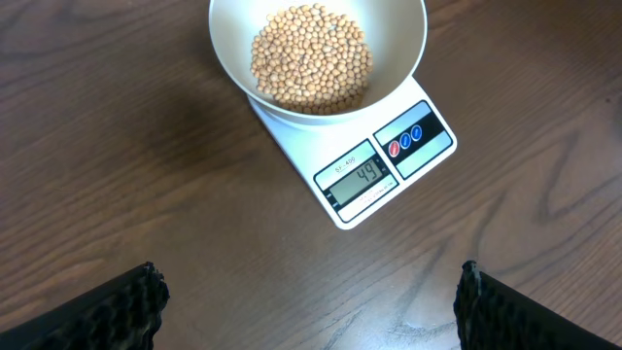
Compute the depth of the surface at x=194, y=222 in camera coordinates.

0.304m

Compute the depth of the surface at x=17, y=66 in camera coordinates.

0.324m

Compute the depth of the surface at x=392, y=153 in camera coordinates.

0.311m

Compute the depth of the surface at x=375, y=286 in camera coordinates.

0.302m

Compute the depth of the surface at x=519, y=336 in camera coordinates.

0.072m

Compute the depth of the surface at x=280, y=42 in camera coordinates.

0.295m

